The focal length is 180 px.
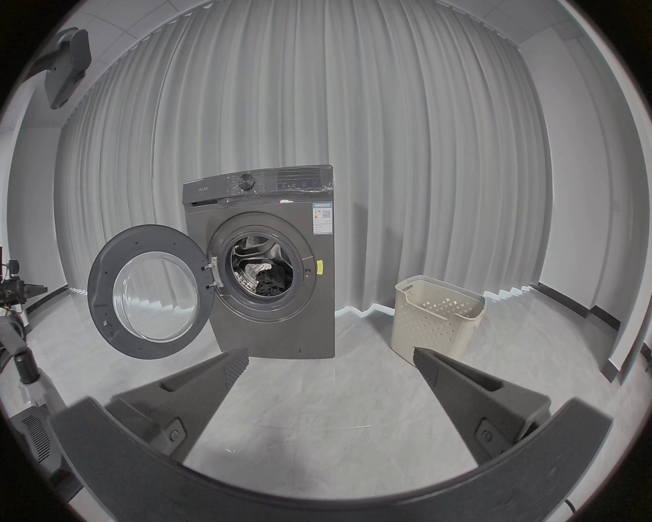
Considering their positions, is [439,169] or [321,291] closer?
[321,291]

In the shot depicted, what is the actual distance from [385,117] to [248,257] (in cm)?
113.7

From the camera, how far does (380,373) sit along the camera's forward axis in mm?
696

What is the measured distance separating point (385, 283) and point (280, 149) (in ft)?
3.56

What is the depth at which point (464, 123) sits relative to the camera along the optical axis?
0.77 meters

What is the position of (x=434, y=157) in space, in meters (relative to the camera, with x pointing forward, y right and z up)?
(0.865, 0.648, 0.623)

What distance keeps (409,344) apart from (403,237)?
61.4 centimetres

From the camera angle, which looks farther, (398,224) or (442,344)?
(398,224)

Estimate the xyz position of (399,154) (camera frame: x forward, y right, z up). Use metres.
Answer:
(0.884, 0.427, 0.619)

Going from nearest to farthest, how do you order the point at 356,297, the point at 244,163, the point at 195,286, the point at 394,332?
the point at 195,286 < the point at 394,332 < the point at 244,163 < the point at 356,297

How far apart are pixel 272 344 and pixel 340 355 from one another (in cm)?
33.8

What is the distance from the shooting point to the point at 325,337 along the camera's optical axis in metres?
0.75

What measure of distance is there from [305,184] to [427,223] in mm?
832

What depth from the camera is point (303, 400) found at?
584mm

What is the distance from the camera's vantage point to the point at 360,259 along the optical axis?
43.47 inches

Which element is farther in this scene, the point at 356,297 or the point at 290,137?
the point at 356,297

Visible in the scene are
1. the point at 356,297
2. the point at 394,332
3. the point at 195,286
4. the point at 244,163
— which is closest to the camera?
the point at 195,286

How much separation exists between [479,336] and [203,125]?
214.4cm

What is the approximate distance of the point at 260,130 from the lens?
0.85m

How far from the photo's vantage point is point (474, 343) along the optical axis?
77.3 cm

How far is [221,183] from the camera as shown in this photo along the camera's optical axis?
550mm

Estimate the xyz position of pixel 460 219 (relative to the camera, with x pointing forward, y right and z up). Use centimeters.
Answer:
(98.7, 89.6, 27.7)

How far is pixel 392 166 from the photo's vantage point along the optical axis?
927 millimetres
